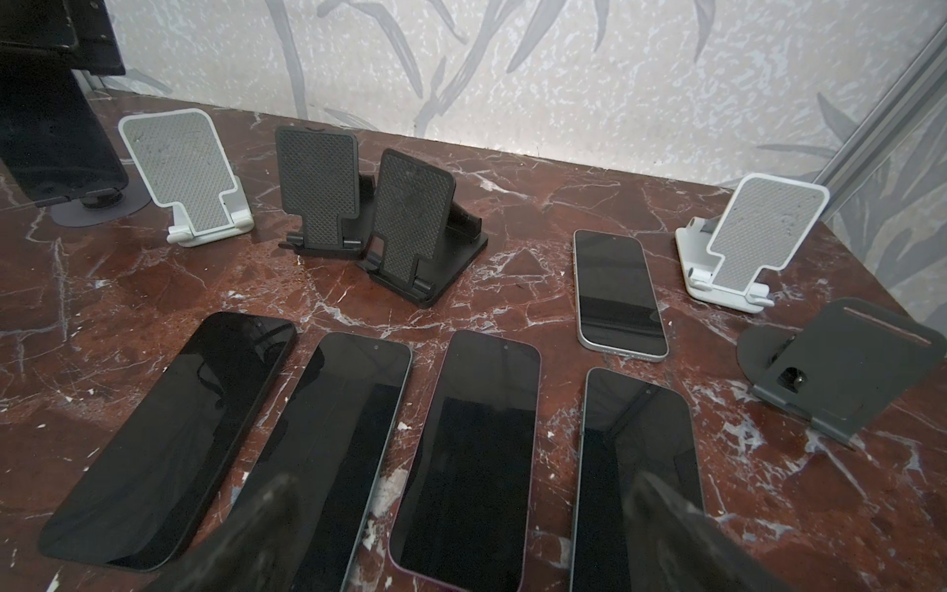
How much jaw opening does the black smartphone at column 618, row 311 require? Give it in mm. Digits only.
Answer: 74
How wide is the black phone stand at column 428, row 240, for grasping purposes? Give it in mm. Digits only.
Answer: 102
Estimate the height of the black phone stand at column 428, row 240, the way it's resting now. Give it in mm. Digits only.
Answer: 95
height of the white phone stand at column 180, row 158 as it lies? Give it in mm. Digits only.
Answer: 93
